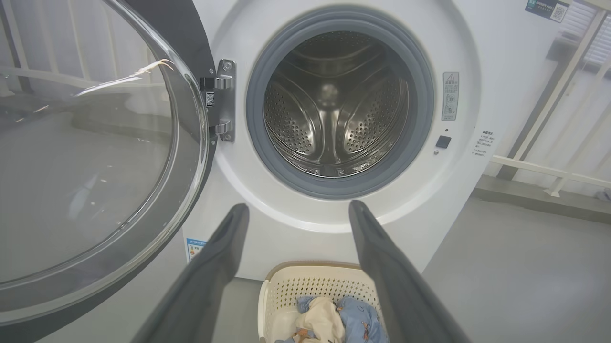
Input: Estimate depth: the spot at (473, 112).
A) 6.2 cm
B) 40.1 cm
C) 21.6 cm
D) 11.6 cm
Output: B) 40.1 cm
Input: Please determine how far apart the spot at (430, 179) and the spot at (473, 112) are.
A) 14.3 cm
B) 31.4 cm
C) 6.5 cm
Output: A) 14.3 cm
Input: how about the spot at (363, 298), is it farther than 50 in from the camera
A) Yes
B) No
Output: B) No
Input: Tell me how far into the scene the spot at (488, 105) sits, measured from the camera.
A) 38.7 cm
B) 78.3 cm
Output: A) 38.7 cm
